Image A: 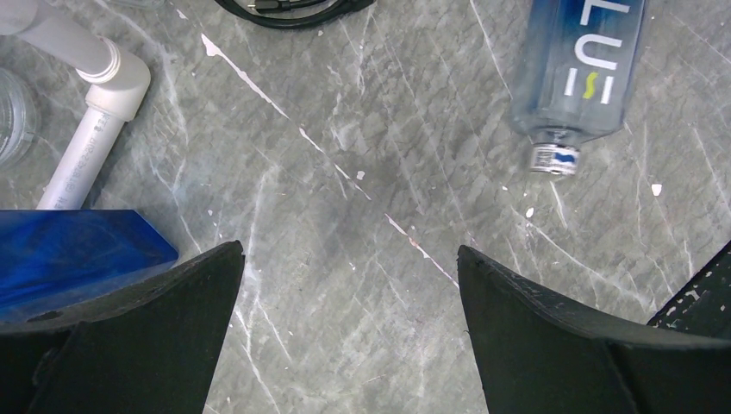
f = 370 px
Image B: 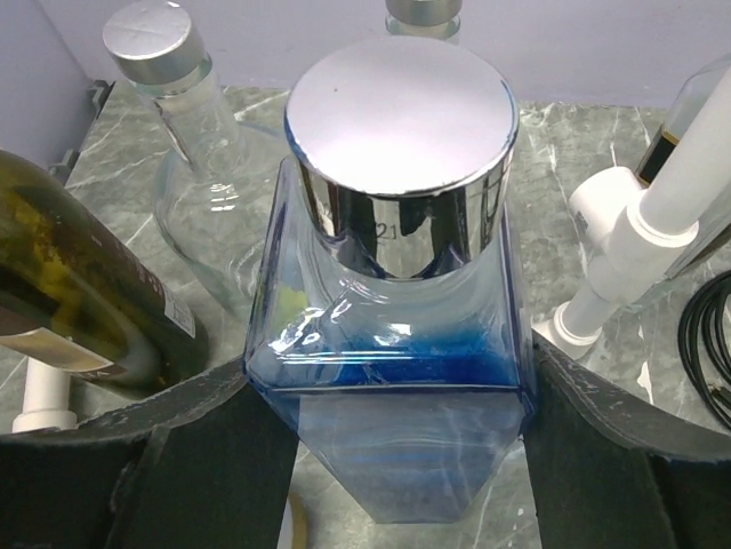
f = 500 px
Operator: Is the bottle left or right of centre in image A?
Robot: left
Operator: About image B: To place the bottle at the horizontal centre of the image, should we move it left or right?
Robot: right
